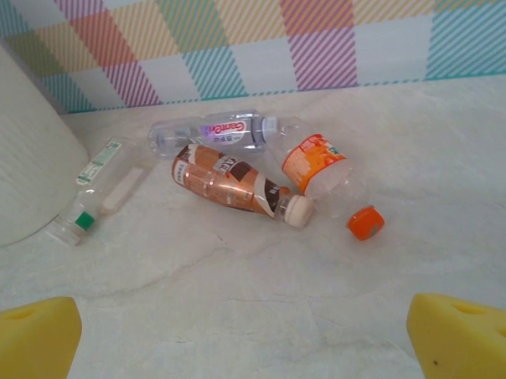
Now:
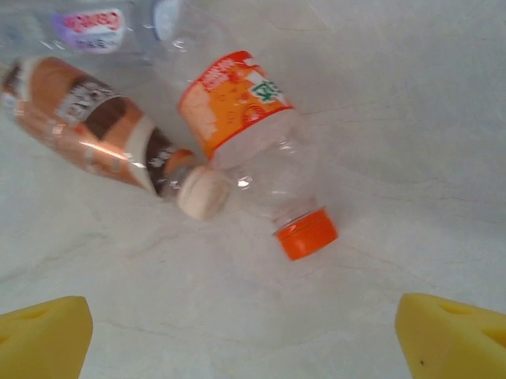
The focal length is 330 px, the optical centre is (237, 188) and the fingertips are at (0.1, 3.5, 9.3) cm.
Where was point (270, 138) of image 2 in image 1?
[339, 172]
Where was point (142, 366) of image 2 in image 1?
[262, 323]
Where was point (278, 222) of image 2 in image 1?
[346, 219]
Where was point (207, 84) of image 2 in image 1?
[303, 148]
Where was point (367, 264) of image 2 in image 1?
[404, 243]
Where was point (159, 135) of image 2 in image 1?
[270, 181]
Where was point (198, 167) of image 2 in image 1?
[295, 196]
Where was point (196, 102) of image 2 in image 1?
[296, 158]
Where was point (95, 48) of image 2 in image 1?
[226, 141]
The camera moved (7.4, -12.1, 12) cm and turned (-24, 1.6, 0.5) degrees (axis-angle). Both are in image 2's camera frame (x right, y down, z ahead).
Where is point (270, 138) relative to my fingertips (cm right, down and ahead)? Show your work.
In image 1: (339, 172)
Lens distortion: small
With the camera's turn undone = (339, 172) rotated by (24, -1.6, -0.5) degrees = (339, 21)
Shift in y = 21 − 138 = -117 px
Pixels from centre = 21 − 188 = -167 px
Depth = (focal length × move down − pixels from centre × move ahead) / shift = (330 × (-12.1) − (-167) × 12) / (-117) = (-3993 − (-2004)) / (-117) = -1989 / (-117) = 17.0 cm
Right of the camera = (x − centre x) × depth / focal length = (270 − 237) × 17.0 / 330 = 1.7 cm
Down from the camera = (y − centre y) × depth / focal length = (138 − 188) × 17.0 / 330 = -2.6 cm
Offset = (right, down, depth) − fingertips = (1.7, -2.6, 17.0) − (0.1, 3.5, 9.3) = (1.6, -6.1, 7.7) cm
Between the fingers? no
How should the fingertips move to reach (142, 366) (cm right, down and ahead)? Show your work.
In image 1: (262, 323)
Lens distortion: small
With the camera's turn undone = (262, 323) rotated by (24, -1.6, -0.5) degrees = (252, 178)
Shift in y = 178 − 366 = -188 px
Pixels from centre = 178 − 188 = -10 px
Depth = (focal length × move down − pixels from centre × move ahead) / shift = (330 × (-12.1) − (-10) × 12) / (-188) = (-3993 − (-120)) / (-188) = -3873 / (-188) = 20.6 cm
Right of the camera = (x − centre x) × depth / focal length = (142 − 237) × 20.6 / 330 = -5.9 cm
Down from the camera = (y − centre y) × depth / focal length = (366 − 188) × 20.6 / 330 = 11.1 cm
Offset = (right, down, depth) − fingertips = (-5.9, 11.1, 20.6) − (0.1, 3.5, 9.3) = (-6.0, 7.6, 11.3) cm
Between the fingers? no
